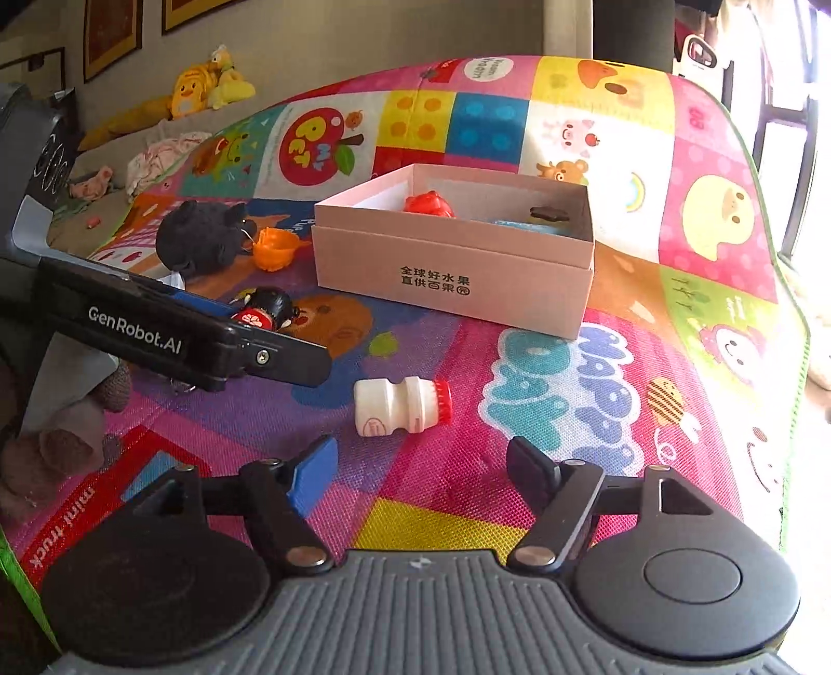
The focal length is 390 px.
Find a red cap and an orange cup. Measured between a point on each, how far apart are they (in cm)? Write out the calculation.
Red cap: at (444, 402), depth ≈ 17.4 cm
Orange cup: at (275, 249), depth ≈ 33.0 cm
Gap across the image ≈ 18.5 cm
Depth gap = 33.0 - 17.4 = 15.6 cm
Total distance = √(gap across the image² + depth gap²) = √(18.5² + 15.6²) = 24.2 cm
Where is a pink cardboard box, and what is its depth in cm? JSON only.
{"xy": [451, 270], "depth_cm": 24.6}
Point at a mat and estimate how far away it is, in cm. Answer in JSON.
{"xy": [701, 311], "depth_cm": 35.1}
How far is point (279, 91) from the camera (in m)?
1.20
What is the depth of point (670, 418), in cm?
18.9
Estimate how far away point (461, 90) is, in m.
0.44
